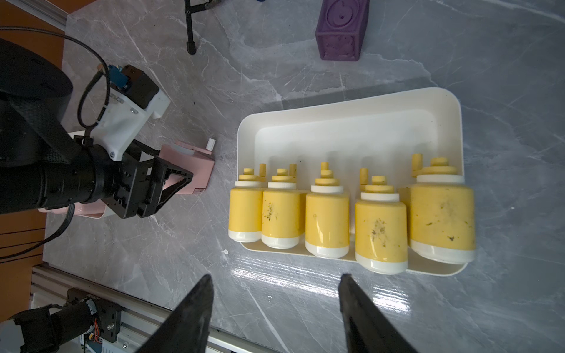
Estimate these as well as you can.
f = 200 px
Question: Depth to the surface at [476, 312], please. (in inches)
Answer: 8.7 inches.

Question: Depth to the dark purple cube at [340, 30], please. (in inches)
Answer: 9.6 inches.

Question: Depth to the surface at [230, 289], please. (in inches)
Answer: 13.4 inches.

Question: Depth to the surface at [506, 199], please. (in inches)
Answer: 8.5 inches.

